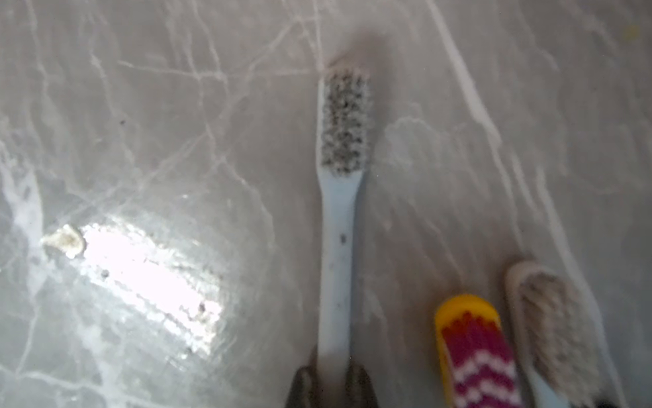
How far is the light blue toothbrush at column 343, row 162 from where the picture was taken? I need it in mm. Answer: 93 millimetres.
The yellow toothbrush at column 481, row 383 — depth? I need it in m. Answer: It's roughly 0.084 metres from the lens.
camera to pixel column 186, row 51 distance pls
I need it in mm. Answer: It's about 90 millimetres away.
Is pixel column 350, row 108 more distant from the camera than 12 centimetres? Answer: no
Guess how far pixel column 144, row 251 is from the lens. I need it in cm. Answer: About 9.9 centimetres.
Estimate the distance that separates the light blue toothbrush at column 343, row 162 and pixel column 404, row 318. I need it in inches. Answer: My estimate is 1.4 inches.
